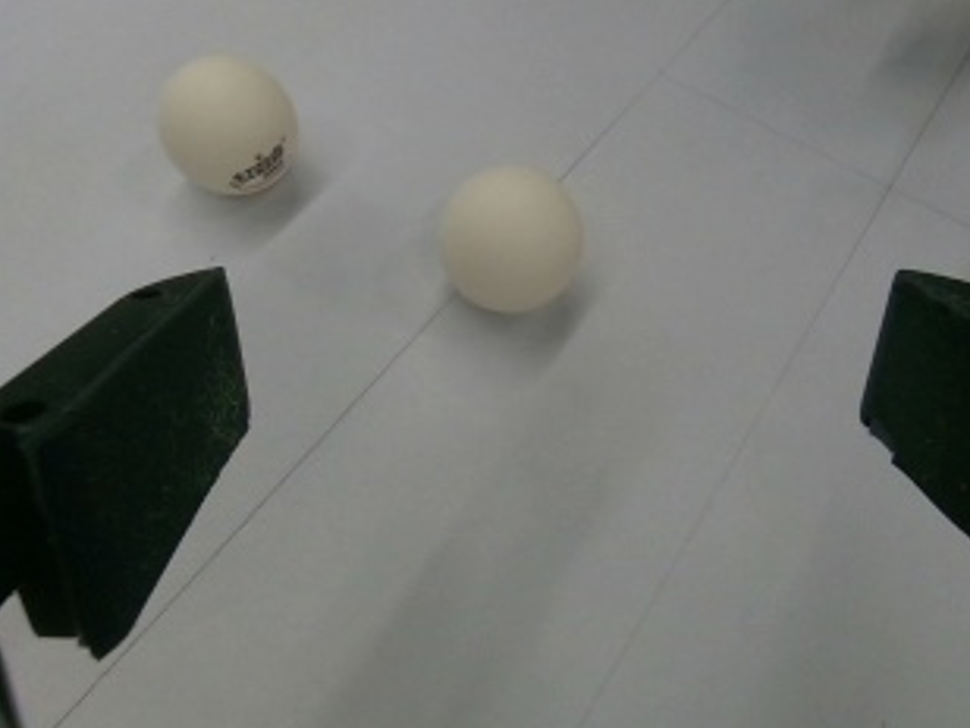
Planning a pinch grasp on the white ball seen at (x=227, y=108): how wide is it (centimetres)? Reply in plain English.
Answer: The true width of the white ball seen at (x=227, y=108) is 3.7 cm.
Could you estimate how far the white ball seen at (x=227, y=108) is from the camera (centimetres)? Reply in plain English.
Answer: The camera is separated from the white ball seen at (x=227, y=108) by 19.0 cm.
